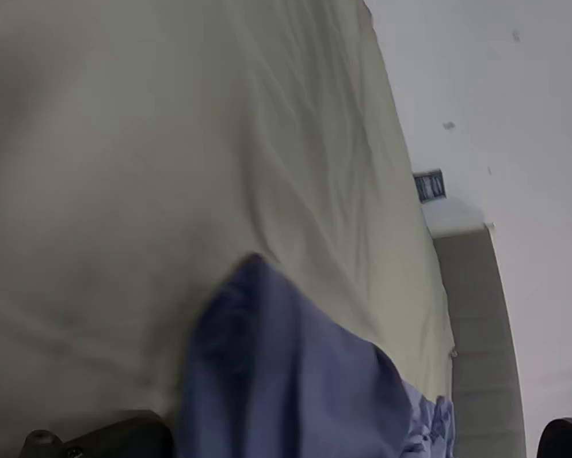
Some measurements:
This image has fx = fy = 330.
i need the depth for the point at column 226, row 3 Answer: 0.122 m.
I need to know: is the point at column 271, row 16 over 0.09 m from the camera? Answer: Yes.
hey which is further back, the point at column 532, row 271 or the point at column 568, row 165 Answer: The point at column 532, row 271.
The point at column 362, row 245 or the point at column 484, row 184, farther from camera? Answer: The point at column 484, row 184.
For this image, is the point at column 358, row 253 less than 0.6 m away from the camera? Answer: Yes.
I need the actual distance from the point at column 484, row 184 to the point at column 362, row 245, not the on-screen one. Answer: 1.315 m.
